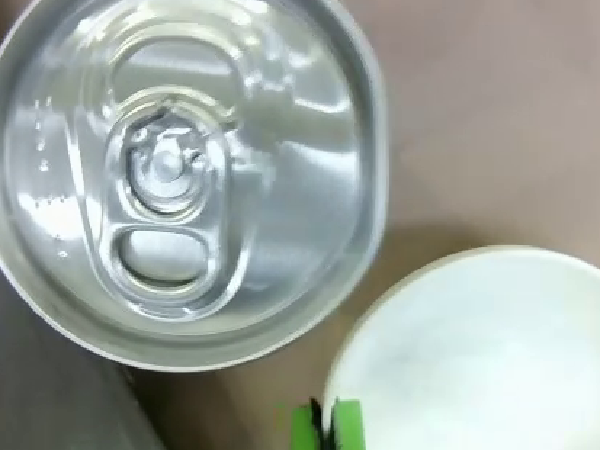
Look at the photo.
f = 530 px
From the camera, how far is the spot at x=438, y=257? Tell me briefly.
Answer:
The spot at x=438, y=257 sits 17.2 centimetres from the camera.
Estimate how far from the lens the spot at x=108, y=370 is. Tell me briefly.
Answer:
In camera coordinates, the spot at x=108, y=370 has a depth of 17.9 centimetres.
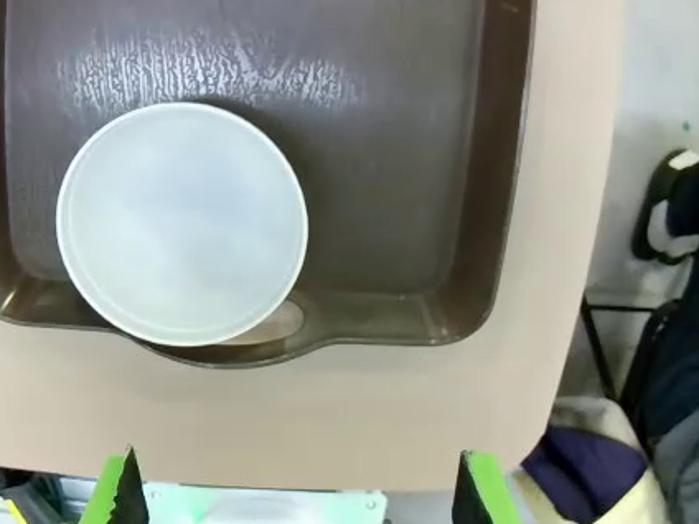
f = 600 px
From the camera, how far is the spot at x=319, y=229? Tell me briefly.
Answer:
The spot at x=319, y=229 sits 31.8 centimetres from the camera.
Estimate how far from the lens the bowl at x=182, y=223 is. Tell me briefly.
Answer:
In camera coordinates, the bowl at x=182, y=223 has a depth of 29.5 centimetres.
